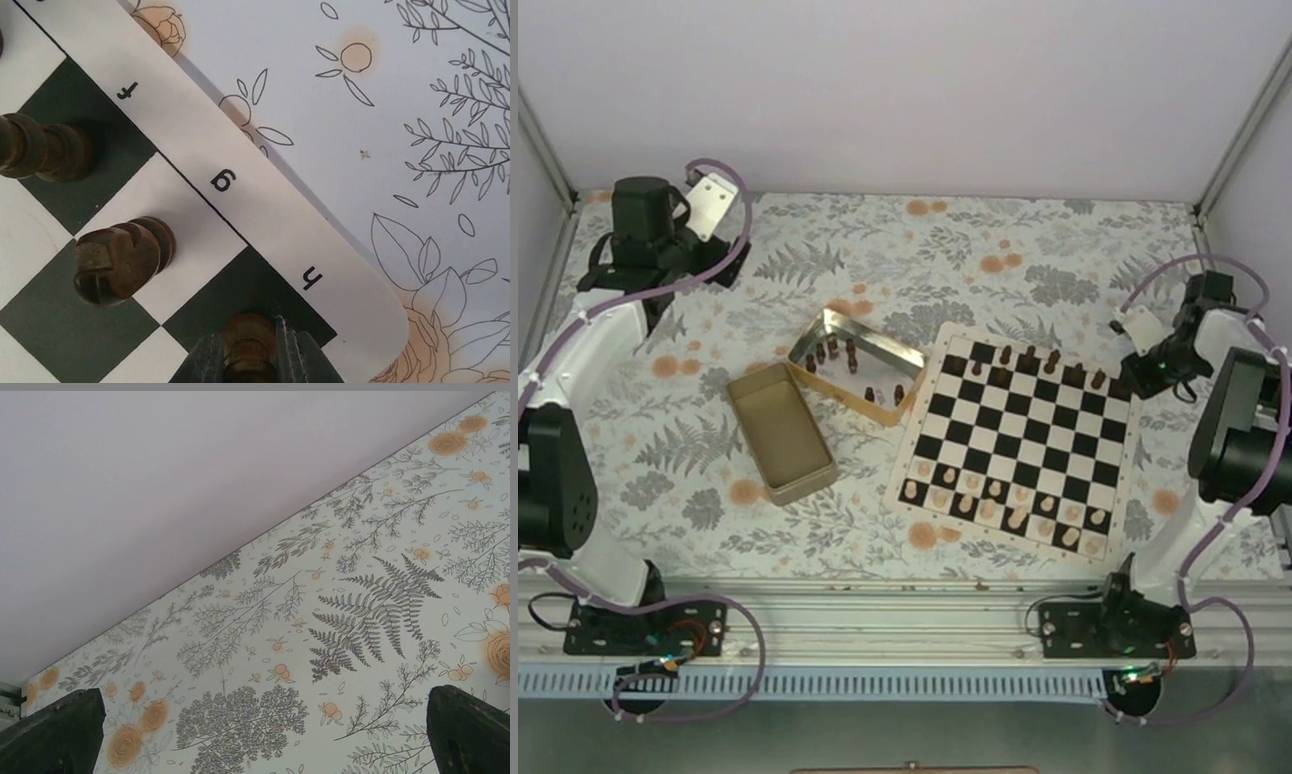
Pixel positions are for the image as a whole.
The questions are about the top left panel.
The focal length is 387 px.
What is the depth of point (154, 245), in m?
0.096
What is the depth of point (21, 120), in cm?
8.5
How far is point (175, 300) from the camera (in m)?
0.115
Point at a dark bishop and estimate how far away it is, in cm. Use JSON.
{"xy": [10, 144], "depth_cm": 7.9}
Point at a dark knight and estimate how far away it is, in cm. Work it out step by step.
Pixel: (122, 261)
Opposite edges: (114, 226), (133, 293)
Span in the image = sqrt((133 - 114)**2 + (293 - 226)**2) = 70 px
Real span ~ 1.5 cm
Depth = focal length * real span / span in the image = 387 * 1.5 / 70 = 8.3 cm
